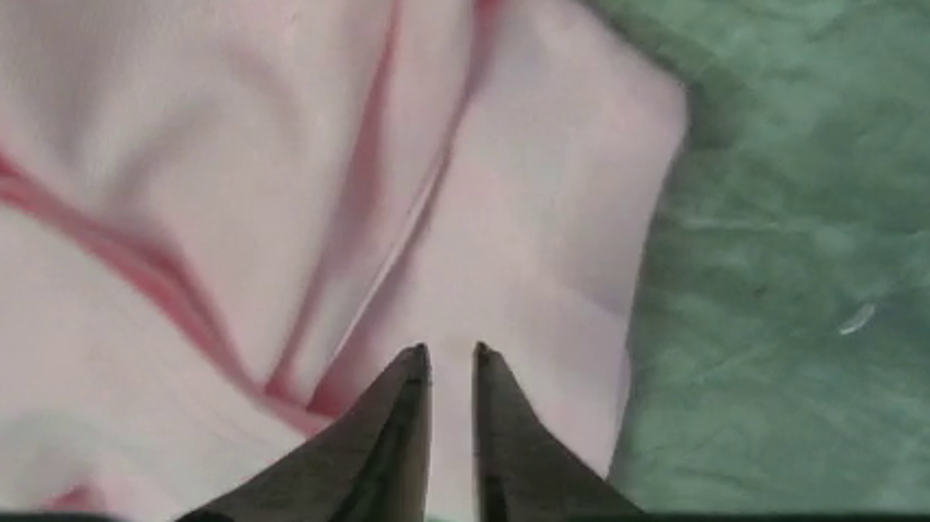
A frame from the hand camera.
Input: Q: how far are the fingertips from the pink shirt @ 92,70 in meters?
Output: 0.09 m.
